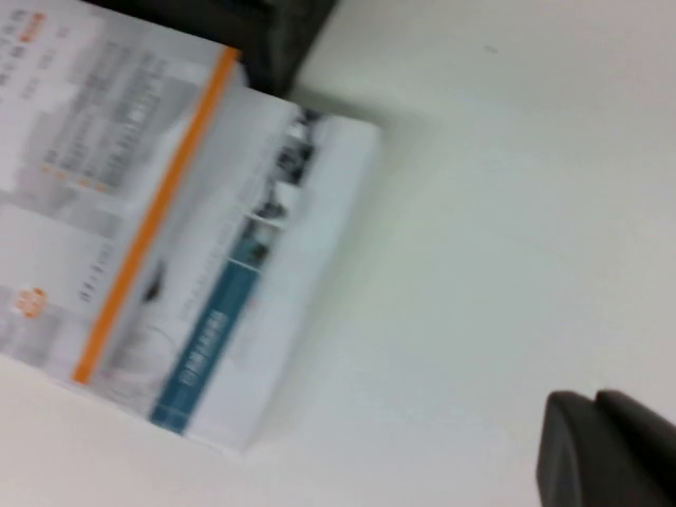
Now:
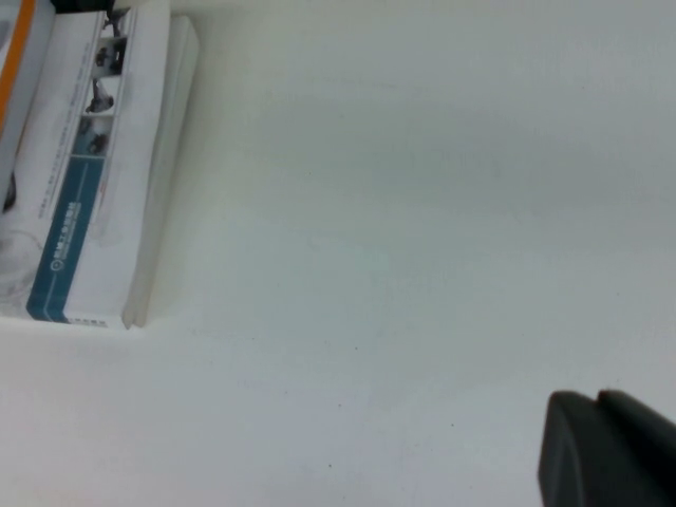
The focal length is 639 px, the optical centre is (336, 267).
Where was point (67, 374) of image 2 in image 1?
[162, 478]
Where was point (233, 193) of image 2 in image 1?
[372, 332]
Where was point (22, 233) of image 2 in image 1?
[159, 332]
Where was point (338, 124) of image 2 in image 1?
[496, 288]
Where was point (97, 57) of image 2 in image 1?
[278, 155]
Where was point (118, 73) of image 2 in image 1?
[298, 184]
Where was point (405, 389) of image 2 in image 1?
out of view
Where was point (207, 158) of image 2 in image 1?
[354, 285]
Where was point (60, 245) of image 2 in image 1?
[196, 356]
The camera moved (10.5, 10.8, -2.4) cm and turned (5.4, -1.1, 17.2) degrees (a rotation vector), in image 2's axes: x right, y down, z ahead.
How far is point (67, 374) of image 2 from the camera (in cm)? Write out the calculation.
Match in image 1: (162, 478)
Lens distortion: small
Corrected for the turn = (162, 478) rotated by (-5.4, 1.1, -17.2) degrees = (250, 588)
Parallax in y = 588 − 374 = 214 px
Pixels from centre = 588 − 267 = 321 px
Depth = (focal length × move down − pixels from centre × move ahead) / parallax = (639 × 10.8 − 321 × (-2.4)) / 214 = (6901.2 − (-770.4)) / 214 = 7671.6 / 214 = 35.8 cm
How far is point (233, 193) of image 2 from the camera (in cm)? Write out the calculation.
Match in image 1: (372, 332)
Lens distortion: small
Corrected for the turn = (372, 332) rotated by (-5.4, 1.1, -17.2) degrees = (412, 377)
Parallax in y = 377 − 193 = 184 px
Pixels from centre = 377 − 267 = 110 px
Depth = (focal length × move down − pixels from centre × move ahead) / parallax = (639 × 10.8 − 110 × (-2.4)) / 184 = (6901.2 − (-264)) / 184 = 7165.2 / 184 = 38.9 cm
